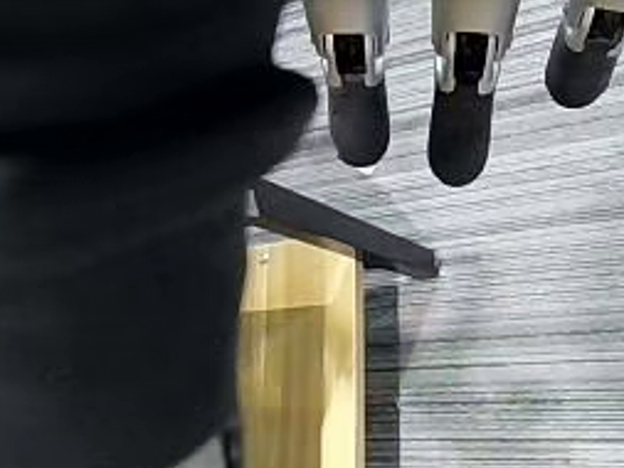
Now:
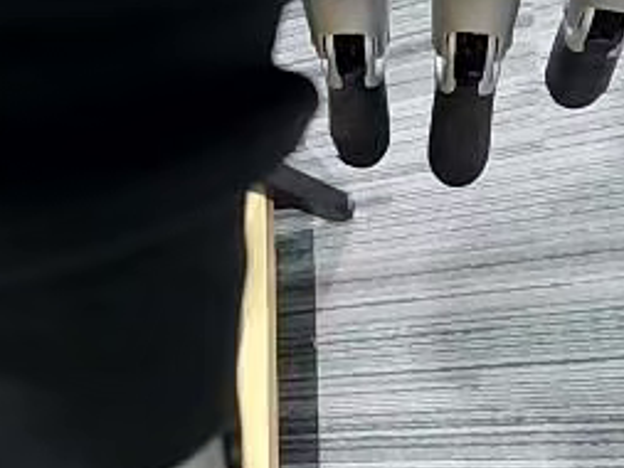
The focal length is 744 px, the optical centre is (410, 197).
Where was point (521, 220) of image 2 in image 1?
[618, 287]
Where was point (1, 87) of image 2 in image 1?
on the gripper
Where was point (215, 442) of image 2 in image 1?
on the gripper
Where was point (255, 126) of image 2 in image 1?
on the gripper
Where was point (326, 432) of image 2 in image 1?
out of view
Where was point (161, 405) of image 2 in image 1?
on the gripper
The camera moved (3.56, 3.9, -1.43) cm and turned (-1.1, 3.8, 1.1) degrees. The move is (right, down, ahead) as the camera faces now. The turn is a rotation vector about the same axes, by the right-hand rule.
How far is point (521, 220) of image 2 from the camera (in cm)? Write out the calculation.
Same point in image 1: (618, 287)
Lens distortion: small
Without the rotation = (618, 287) rotated by (1.1, -3.8, -1.1) degrees = (567, 268)
Shift in y = 268 - 220 = 48 px
Pixels from centre = 268 - 197 = 71 px
Depth = (focal length * move down - pixels from centre * move ahead) / shift = (744 * 3.9 - 71 * (-1.43)) / 48 = (2901.6 - (-101.53)) / 48 = 3003.13 / 48 = 62.6 cm
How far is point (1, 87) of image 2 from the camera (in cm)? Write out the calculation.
Same point in image 1: it moves with the camera, so can't triangulate
Estimated depth ~ 4.5 cm
